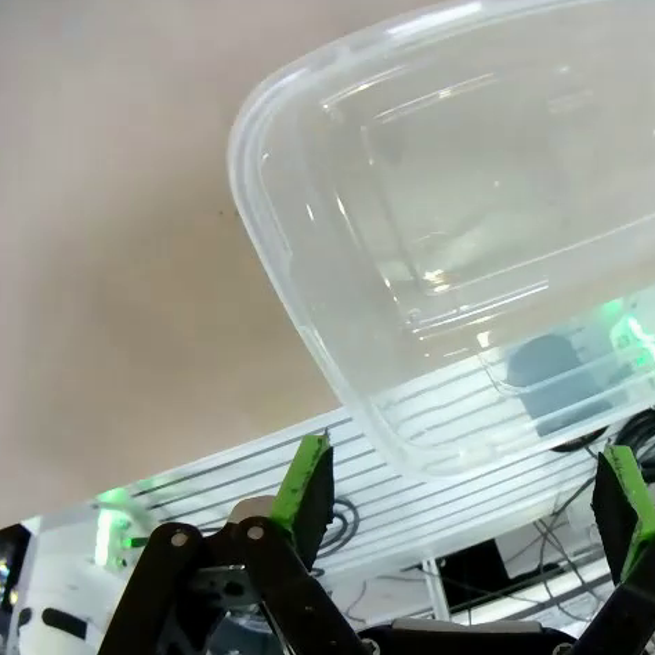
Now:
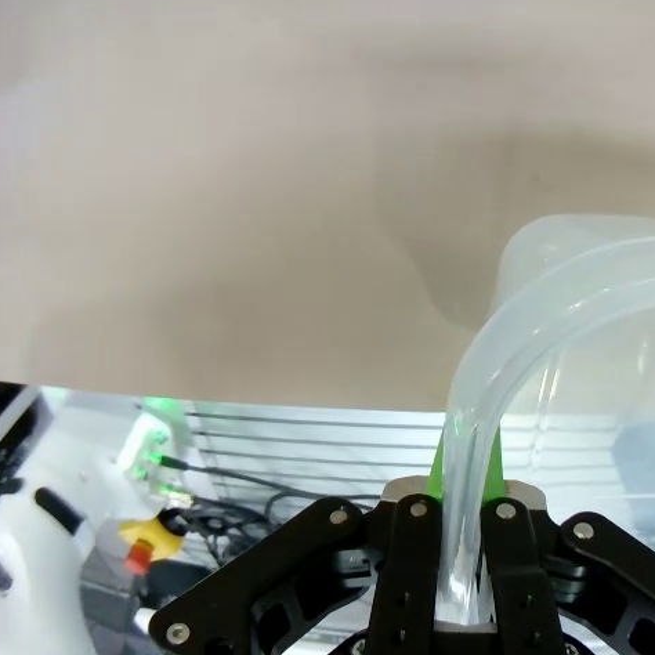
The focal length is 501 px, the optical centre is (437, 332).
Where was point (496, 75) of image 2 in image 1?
[137, 145]
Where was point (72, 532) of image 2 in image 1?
[83, 637]
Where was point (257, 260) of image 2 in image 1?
[68, 374]
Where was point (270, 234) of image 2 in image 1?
[63, 351]
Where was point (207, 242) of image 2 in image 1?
[32, 376]
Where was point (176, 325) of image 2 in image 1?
[51, 444]
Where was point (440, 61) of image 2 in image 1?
[92, 160]
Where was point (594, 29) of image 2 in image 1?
[194, 55]
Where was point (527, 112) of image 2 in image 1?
[177, 161]
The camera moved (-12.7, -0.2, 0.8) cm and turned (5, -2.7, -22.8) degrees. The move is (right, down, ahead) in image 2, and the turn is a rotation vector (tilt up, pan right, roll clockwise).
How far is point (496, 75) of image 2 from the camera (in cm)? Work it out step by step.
In image 1: (137, 145)
Lens distortion: too large to triangulate
Depth by eye ~ 22.1 cm
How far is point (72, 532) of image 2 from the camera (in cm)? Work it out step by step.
In image 1: (83, 637)
Lens distortion: too large to triangulate
Depth by eye ~ 37.4 cm
